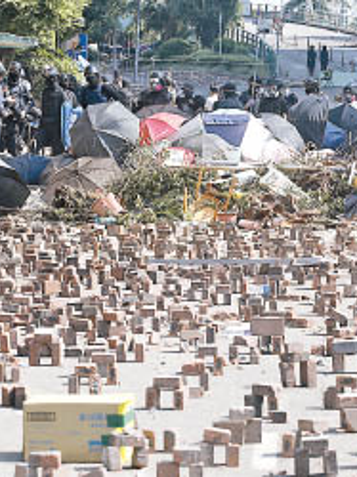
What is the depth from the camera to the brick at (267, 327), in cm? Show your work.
Opposite edges: (249, 326), (285, 326)
Physical size across the view ≈ 21.9 cm
Size in pixels = 285 - 249 = 36 px
Focal length ≈ 2070 px
Depth = focal length × physical size / size in pixels = 2070 × 21.9 / 36 = 1259.2 cm
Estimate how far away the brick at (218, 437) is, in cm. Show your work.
Opposite edges: (202, 435), (231, 437)
Physical size across the view ≈ 12.6 cm
Size in pixels = √((231 - 202)² + (437 - 435)²) = 29 px
Depth = focal length × physical size / size in pixels = 2070 × 12.6 / 29 = 899.4 cm
